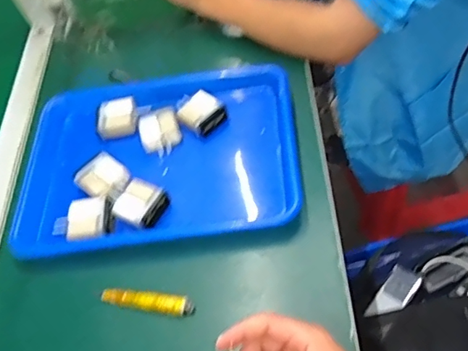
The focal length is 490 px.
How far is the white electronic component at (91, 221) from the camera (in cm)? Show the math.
Endpoints: (66, 218), (111, 218)
Physical size ≈ 5.1 cm
Size in pixels = 111 − 66 = 45 px
Depth = focal length × physical size ÷ size in pixels = 490 × 5.1 ÷ 45 = 55.5 cm
